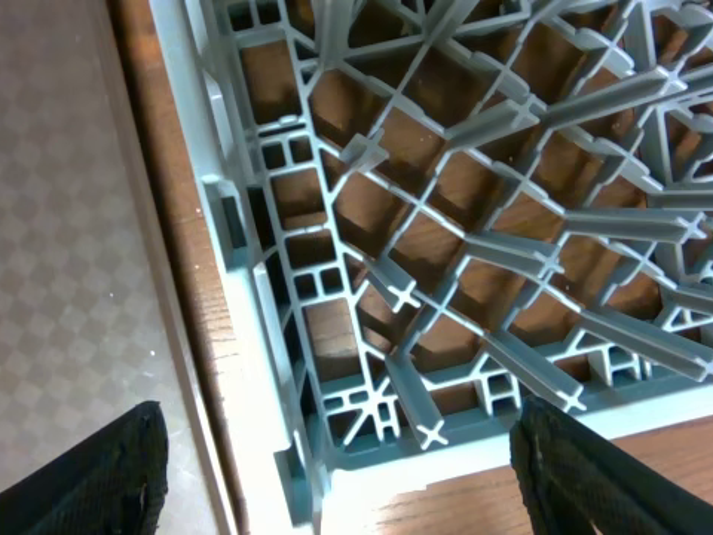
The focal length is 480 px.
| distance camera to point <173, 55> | 14.5 cm |
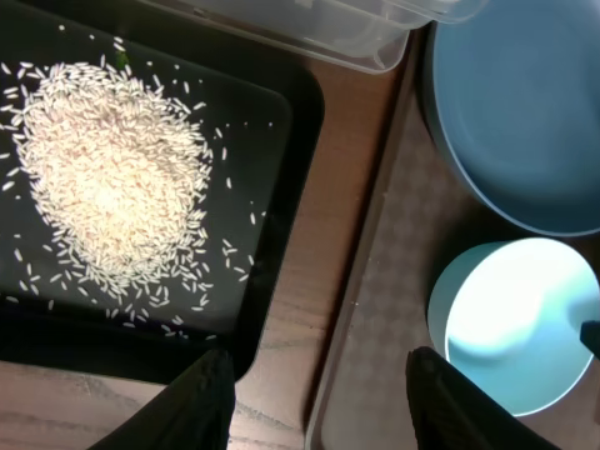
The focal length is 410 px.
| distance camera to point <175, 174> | 24.4 cm |
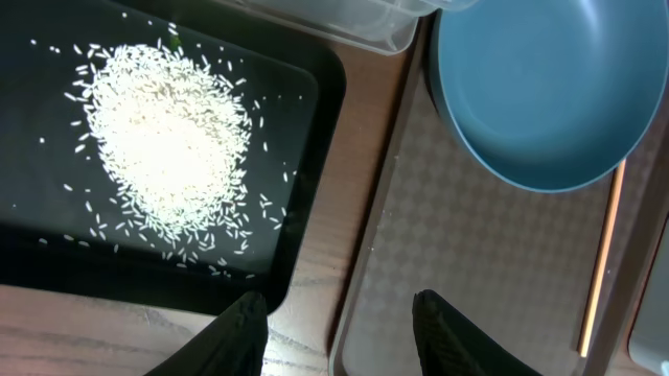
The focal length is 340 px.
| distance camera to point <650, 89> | 26.8 cm |
